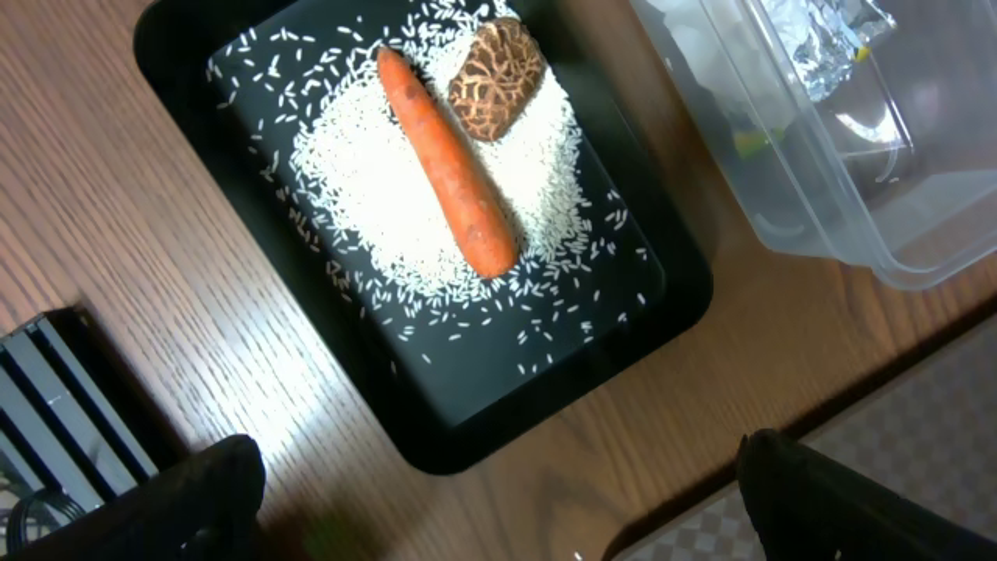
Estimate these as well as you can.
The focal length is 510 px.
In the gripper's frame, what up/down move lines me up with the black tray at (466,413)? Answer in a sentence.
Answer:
Shift 0.129 metres down.
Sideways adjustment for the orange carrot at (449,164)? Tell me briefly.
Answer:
0.027 metres to the left.
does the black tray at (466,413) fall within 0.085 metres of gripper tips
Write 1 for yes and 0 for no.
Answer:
0
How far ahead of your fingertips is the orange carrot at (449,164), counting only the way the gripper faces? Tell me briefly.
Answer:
0.193 metres from the fingertips.
